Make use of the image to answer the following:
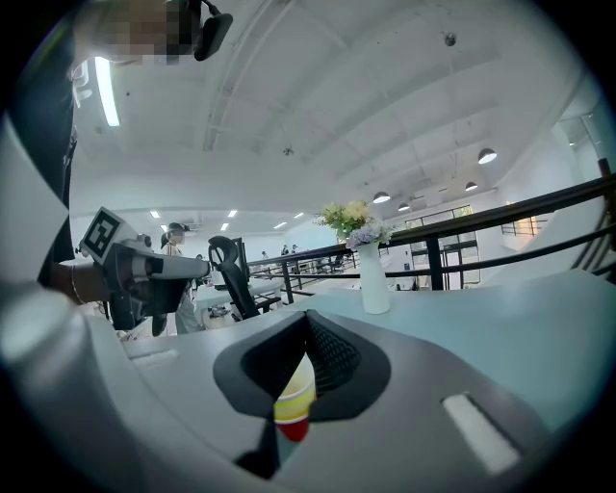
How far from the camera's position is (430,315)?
330mm

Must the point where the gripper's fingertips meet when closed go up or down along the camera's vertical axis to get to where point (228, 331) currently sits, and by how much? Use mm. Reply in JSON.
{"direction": "down", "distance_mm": 287}

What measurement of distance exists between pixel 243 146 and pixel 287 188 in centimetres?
163.1

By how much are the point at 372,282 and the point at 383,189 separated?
20.986 ft

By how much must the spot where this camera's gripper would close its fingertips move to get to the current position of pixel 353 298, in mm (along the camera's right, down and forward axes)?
(215, 215, 531)

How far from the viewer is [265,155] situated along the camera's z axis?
3271 millimetres

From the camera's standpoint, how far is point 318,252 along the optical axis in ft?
3.913

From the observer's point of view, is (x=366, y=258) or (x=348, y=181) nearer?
(x=366, y=258)

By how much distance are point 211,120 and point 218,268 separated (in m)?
2.649

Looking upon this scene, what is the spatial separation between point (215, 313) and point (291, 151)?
3.597 m

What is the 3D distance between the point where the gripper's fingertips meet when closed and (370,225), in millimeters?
360

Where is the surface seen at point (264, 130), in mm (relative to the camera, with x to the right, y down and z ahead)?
(-919, -2277, 2505)

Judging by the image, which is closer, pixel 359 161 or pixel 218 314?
pixel 218 314

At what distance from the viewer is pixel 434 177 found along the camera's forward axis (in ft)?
14.179

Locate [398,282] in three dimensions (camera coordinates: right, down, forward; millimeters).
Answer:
(4519, 2073, 6526)

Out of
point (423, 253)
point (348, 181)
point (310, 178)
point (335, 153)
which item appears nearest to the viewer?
point (335, 153)

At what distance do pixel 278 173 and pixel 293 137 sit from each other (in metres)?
1.067

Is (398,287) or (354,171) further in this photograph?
(398,287)

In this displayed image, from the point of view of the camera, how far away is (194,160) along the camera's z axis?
7.496 feet

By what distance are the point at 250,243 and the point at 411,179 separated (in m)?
7.225

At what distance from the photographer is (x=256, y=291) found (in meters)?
1.314

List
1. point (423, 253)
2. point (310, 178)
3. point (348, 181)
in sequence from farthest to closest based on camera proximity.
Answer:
point (423, 253), point (348, 181), point (310, 178)

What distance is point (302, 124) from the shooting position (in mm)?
2613

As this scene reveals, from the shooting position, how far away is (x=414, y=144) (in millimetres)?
3277

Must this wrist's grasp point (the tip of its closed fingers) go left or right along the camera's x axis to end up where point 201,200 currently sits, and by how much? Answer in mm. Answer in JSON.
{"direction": "left", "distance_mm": 2194}

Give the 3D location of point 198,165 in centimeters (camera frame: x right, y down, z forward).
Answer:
(-226.0, -156.5, 237.3)

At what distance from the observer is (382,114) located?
2.426 meters
